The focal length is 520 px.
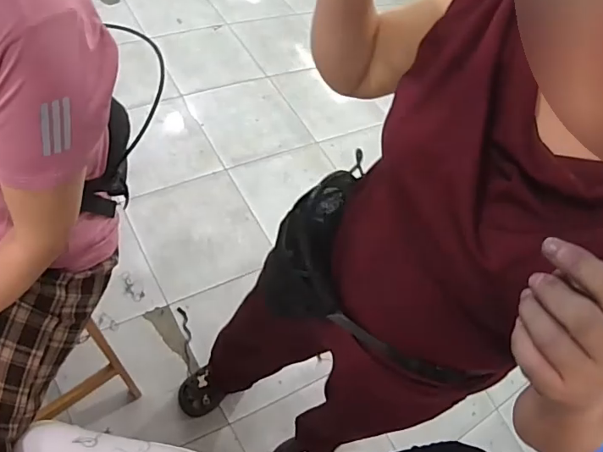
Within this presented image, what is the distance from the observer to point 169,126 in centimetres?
198.8

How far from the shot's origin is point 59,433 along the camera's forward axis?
0.63 meters

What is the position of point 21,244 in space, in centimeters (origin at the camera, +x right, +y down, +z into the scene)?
(-29.2, 2.1, 48.8)

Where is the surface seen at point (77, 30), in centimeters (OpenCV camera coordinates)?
(-18.8, -16.6, 38.9)

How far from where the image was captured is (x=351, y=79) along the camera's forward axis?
0.61m

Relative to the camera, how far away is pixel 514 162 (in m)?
0.40

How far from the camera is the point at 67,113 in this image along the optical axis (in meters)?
0.41

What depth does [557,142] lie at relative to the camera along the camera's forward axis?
406mm

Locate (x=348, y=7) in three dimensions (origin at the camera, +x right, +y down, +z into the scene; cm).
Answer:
(5.1, -22.8, 51.2)

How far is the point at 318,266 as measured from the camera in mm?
623

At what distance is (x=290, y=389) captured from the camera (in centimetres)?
154.0

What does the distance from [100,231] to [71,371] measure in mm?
947

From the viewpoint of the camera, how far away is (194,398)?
137.7cm

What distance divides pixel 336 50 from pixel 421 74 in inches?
5.55
